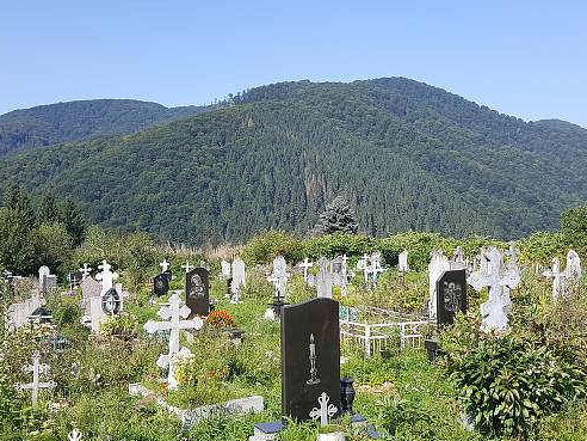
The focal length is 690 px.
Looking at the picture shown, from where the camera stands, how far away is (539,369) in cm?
827

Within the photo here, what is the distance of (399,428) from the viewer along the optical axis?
7.11m

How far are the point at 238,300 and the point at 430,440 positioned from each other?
1820cm

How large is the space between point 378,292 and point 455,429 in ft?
39.4

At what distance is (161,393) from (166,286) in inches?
658

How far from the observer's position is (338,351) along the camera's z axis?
8.97 metres

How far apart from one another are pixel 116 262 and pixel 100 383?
25.2 meters

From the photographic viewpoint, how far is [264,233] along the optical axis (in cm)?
4149

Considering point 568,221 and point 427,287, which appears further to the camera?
point 568,221

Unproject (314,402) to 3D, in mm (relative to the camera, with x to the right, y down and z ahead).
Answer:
(270, 2325, 8817)

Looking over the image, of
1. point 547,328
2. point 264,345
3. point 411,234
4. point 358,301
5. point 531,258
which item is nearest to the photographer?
point 547,328

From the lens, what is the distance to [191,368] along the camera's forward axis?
11.3 meters

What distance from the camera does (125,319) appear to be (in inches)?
631

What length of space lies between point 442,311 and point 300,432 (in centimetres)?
719

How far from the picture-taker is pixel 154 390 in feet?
37.8

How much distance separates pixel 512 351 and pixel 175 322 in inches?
252

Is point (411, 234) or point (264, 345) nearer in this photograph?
point (264, 345)

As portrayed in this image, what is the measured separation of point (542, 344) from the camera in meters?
9.01

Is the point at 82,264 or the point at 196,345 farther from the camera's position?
the point at 82,264

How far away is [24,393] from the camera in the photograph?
9777 millimetres

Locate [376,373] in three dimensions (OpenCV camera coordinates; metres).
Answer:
(1.55, 2.84, 12.75)

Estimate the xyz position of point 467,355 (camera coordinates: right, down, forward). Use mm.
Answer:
(2170, 1684, 8529)

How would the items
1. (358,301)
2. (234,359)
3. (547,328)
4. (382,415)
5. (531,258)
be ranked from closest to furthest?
1. (382,415)
2. (547,328)
3. (234,359)
4. (358,301)
5. (531,258)
